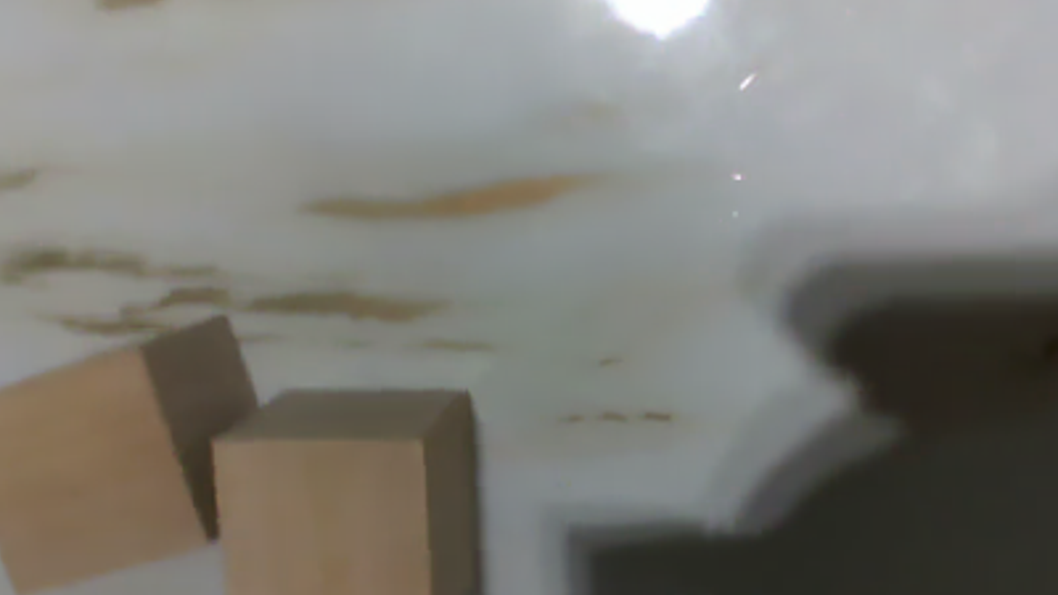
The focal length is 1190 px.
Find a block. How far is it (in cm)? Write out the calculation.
Pixel: (88, 440)
Edge pixels: (88, 362), (154, 560)
Size in pixels = sqrt((154 - 88)^2 + (560 - 362)^2) = 209 px
True size: about 4.7 cm
Depth = focal length * true size / size in pixels = 1190 * 4.7 / 209 = 26.8 cm
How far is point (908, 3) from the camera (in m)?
0.269
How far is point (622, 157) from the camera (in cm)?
28.6
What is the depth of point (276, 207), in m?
0.303
